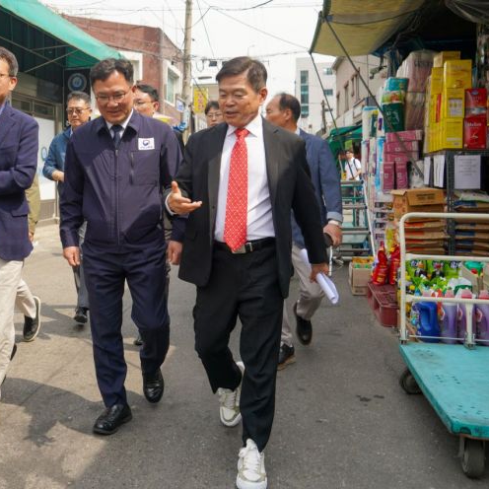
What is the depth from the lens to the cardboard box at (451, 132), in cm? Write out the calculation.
Edge pixels: (452, 118), (452, 149)
Real size parallel to the image plane: about 34.2 cm
Size in pixels = 149 - 118 = 31 px
Focal length: about 620 px
Depth = focal length * real size / size in pixels = 620 * 34.2 / 31 = 684.0 cm
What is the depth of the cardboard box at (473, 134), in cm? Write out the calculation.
Edge pixels: (475, 115), (475, 149)
Real size parallel to the image plane: about 38.1 cm
Size in pixels = 149 - 115 = 34 px
Depth = focal length * real size / size in pixels = 620 * 38.1 / 34 = 694.8 cm
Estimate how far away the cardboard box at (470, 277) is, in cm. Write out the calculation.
Edge pixels: (463, 263), (484, 289)
Real size parallel to the image plane: about 29.2 cm
Size in pixels = sqrt((484 - 463)^2 + (289 - 263)^2) = 33 px
Depth = focal length * real size / size in pixels = 620 * 29.2 / 33 = 548.6 cm
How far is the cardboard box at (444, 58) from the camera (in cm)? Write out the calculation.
Edge pixels: (432, 64), (460, 52)
Real size parallel to the image plane: about 36.4 cm
Size in pixels = sqrt((460 - 432)^2 + (64 - 52)^2) = 30 px
Depth = focal length * real size / size in pixels = 620 * 36.4 / 30 = 752.3 cm
